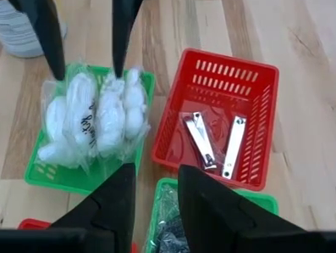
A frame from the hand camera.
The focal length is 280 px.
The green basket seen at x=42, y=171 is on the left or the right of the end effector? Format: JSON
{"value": "left"}
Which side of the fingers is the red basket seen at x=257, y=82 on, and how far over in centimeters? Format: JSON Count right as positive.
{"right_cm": 14.6}
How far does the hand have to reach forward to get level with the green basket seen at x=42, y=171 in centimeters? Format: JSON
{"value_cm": 16.8}
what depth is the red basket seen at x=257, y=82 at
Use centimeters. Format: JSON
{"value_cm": 33.9}
